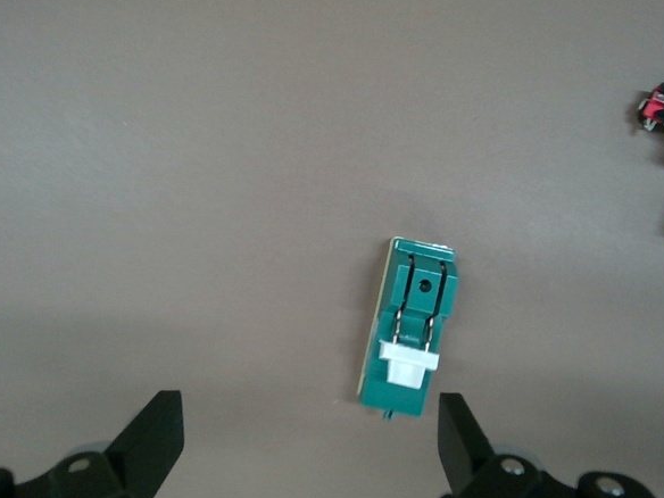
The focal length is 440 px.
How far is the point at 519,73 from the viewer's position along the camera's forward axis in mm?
343

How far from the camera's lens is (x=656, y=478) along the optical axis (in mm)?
335

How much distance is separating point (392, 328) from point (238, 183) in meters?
0.156

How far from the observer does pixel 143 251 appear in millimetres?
329

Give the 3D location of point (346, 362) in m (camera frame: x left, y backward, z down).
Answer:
(-0.011, -0.331, 0.085)

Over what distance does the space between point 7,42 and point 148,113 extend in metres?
0.116

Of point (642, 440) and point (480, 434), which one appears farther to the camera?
point (642, 440)

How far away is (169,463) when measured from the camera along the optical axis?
14.2 centimetres

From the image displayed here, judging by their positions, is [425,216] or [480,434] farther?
[425,216]

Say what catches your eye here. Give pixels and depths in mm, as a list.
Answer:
- switch [412,325]: 297 mm

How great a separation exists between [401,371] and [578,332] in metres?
0.154

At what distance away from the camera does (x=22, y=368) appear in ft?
1.061

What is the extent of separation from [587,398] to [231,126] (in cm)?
34.5

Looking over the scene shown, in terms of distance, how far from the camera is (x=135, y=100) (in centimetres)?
33.3

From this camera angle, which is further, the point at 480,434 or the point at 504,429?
the point at 504,429

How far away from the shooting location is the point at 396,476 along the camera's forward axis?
1.081ft

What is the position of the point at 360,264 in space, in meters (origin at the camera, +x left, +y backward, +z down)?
(-0.022, -0.334, 0.012)

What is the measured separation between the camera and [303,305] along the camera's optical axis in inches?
13.06
